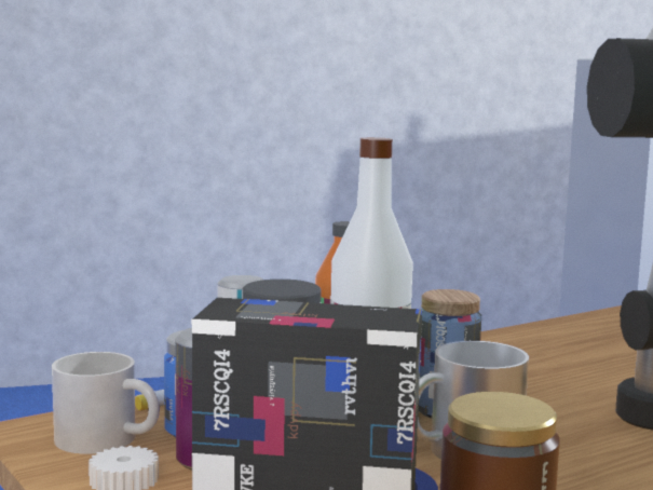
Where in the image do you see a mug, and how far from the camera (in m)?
(97, 402), 0.907 m

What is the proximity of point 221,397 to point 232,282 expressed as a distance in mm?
390

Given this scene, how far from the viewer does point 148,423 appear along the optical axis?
0.91 metres

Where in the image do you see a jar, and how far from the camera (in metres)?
(499, 451), 0.676 metres

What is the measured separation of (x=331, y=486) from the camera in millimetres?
651

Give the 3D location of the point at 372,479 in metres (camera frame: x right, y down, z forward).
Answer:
(0.031, 0.158, 0.646)

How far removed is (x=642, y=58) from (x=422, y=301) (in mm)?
474

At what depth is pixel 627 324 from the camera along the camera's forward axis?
1.02m

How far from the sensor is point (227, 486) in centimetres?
66.3

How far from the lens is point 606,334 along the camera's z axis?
1357 mm

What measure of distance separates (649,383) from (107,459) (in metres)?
0.56

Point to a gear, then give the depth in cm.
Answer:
[123, 470], 83.2 cm

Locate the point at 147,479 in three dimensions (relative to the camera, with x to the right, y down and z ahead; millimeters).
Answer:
(-155, 203, 839)

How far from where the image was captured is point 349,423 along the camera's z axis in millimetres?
641

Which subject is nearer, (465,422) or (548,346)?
(465,422)

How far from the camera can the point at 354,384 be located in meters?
0.64

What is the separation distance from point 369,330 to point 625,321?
491mm

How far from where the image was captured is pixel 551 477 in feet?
2.27
